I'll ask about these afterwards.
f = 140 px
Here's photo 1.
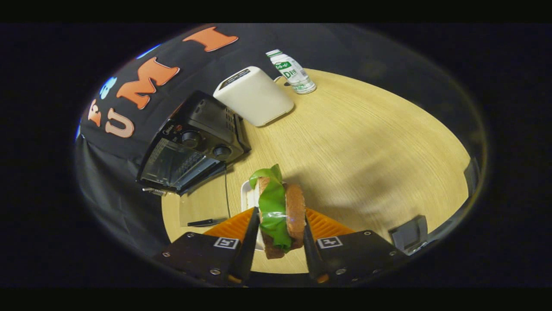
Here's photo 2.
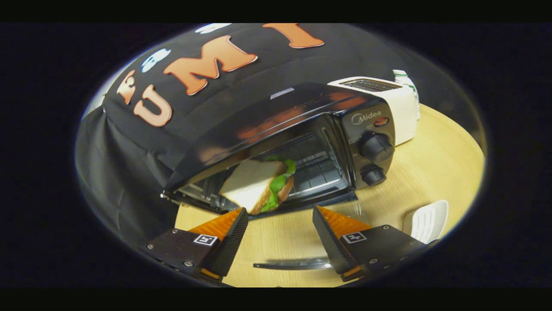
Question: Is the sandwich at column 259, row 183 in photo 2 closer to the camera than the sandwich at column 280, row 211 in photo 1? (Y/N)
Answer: N.

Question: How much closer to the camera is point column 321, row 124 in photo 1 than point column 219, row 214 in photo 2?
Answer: 56 mm.

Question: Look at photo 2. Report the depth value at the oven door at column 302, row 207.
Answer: Approx. 249 mm.

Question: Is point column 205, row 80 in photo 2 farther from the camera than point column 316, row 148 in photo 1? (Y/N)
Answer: Y.

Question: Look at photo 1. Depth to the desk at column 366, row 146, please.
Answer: Approx. 200 mm.

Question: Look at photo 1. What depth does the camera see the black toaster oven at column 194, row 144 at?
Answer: Approx. 222 mm.

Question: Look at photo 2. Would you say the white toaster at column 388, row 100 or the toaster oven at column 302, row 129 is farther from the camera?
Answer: The white toaster.

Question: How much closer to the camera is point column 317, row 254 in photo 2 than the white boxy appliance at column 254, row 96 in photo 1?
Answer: 69 mm.

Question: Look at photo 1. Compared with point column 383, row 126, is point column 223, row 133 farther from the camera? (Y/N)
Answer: Y.

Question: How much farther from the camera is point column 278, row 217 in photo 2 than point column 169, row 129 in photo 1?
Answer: 101 mm.

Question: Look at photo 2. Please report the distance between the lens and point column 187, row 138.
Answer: Approx. 676 mm.

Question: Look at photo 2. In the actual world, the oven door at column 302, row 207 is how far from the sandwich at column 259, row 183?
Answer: Approx. 96 mm.

